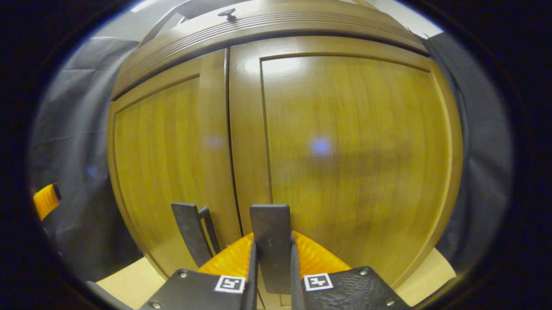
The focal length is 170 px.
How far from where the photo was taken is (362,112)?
0.408 ft

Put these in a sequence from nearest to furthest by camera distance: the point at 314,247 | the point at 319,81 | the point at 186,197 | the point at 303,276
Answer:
1. the point at 303,276
2. the point at 314,247
3. the point at 319,81
4. the point at 186,197

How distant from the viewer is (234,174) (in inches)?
5.90

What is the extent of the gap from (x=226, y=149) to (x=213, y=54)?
0.13 meters

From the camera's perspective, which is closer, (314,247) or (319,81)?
(314,247)

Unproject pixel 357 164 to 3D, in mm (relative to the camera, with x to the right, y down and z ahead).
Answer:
(72, 8, 129)

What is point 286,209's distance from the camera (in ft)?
0.37

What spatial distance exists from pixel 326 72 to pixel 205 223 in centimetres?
21.1

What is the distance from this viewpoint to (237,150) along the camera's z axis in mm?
145

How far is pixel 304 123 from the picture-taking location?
5.28 inches

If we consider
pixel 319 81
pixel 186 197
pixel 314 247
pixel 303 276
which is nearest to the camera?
pixel 303 276

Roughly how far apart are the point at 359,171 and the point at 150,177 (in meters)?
0.25

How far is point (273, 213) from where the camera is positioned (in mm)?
112

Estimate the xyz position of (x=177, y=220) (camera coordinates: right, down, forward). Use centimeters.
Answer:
(-9.5, 7.0, 12.2)

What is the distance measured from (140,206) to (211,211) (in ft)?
0.51

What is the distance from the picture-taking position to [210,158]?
150 mm

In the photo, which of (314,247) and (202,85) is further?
(202,85)

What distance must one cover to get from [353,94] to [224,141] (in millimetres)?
129

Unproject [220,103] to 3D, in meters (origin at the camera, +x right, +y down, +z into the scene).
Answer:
(-0.054, -0.059, 0.144)

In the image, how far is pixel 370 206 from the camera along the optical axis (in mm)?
129

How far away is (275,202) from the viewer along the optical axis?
0.14 m

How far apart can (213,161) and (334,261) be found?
142mm
